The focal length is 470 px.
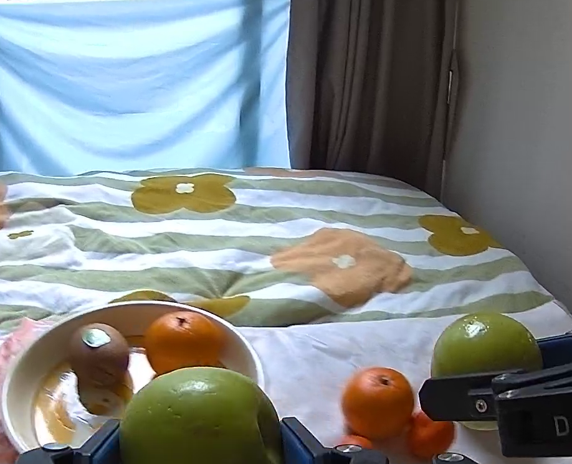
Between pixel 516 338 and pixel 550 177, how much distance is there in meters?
1.123

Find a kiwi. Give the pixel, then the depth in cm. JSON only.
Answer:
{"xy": [99, 351], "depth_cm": 32.5}

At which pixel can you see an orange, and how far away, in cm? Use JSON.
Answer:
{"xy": [185, 341], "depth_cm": 33.7}

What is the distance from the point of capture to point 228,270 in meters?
0.896

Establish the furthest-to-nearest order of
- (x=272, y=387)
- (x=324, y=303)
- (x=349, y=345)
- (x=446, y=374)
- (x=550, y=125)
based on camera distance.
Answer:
(x=550, y=125) → (x=324, y=303) → (x=349, y=345) → (x=272, y=387) → (x=446, y=374)

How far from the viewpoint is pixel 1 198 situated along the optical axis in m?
1.074

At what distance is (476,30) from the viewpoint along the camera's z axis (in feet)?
4.381

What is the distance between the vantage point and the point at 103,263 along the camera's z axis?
885mm

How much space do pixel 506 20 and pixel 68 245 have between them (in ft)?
4.441

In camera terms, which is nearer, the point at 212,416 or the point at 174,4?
the point at 212,416

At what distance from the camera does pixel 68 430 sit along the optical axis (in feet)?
0.943

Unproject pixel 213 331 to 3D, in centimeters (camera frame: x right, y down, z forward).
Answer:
(-5.7, 7.9, 35.8)

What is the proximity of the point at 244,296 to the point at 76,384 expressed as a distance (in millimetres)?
476

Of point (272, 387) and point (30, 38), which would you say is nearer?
point (272, 387)

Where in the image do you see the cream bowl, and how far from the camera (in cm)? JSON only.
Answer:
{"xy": [26, 390], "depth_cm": 30.4}

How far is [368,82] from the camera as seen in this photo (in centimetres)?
153.2

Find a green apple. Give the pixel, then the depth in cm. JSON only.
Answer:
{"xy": [200, 446], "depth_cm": 10.8}

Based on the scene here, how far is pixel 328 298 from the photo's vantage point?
0.824m

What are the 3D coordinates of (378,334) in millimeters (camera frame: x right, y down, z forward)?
(94, 100, 453)

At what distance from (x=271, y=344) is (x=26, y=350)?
0.711ft

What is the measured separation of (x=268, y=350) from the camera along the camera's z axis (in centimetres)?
40.8
